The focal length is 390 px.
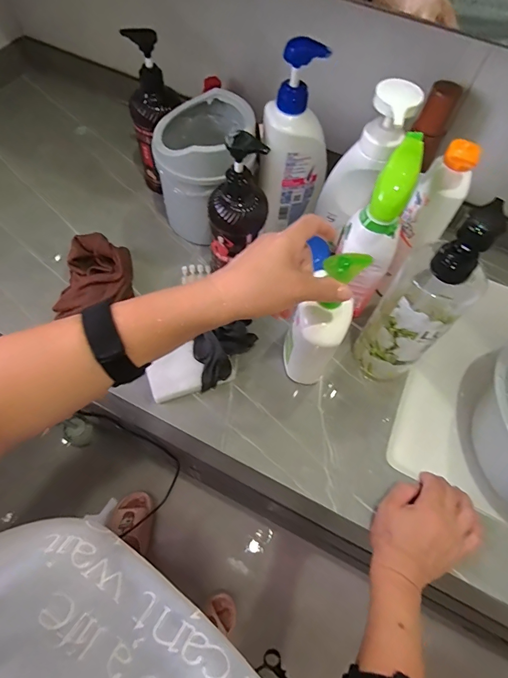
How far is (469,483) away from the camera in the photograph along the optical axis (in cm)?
55.6

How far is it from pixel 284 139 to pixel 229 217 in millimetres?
119

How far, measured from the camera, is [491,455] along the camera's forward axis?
22.08 inches

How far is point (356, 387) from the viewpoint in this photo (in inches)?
19.83

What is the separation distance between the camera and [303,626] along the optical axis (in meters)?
1.004

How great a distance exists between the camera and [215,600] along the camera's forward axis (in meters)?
1.068

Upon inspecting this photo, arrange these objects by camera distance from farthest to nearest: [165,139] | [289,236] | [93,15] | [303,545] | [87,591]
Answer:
[303,545]
[93,15]
[165,139]
[289,236]
[87,591]

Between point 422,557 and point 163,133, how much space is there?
1.914 feet

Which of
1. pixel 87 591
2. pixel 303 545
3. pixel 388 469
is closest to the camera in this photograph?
pixel 87 591

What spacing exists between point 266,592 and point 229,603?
105mm

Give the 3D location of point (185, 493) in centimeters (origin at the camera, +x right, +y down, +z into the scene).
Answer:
(-23.8, 53.3, 136.1)

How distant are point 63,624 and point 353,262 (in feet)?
1.103

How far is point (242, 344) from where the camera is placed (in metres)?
0.507

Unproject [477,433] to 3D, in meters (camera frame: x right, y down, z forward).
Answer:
(0.335, 0.142, 0.589)

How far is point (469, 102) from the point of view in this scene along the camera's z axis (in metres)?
0.504

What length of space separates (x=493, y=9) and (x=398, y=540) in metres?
0.910

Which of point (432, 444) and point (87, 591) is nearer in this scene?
point (87, 591)

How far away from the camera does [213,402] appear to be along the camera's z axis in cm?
49.0

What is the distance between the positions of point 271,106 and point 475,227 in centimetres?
29.7

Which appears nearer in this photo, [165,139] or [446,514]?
[446,514]

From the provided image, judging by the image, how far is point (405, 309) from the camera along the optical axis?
38.6 cm

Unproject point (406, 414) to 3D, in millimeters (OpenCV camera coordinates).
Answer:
(215, 106, 553)

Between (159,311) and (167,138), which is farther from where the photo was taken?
(167,138)
